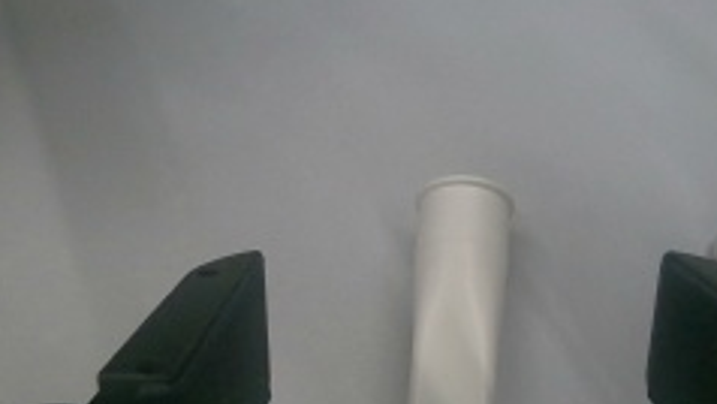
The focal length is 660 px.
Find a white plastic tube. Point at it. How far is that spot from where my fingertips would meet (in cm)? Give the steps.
Where the fingertips would meet: pixel (440, 291), depth: about 11.2 cm
White plastic tube: pixel (465, 206), depth: about 16.6 cm
Forward = object depth - fingertip depth = 16.6 - 11.2 = 5.4 cm
Right of the fingertips: about 1.1 cm
Down from the fingertips: about -1.8 cm
Distance = sqrt(forward^2 + right^2 + down^2) = sqrt(5.4^2 + 1.1^2 + (-1.8)^2) = 5.8 cm
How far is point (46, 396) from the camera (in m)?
0.18
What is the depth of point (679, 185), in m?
0.19
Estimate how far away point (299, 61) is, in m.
0.23
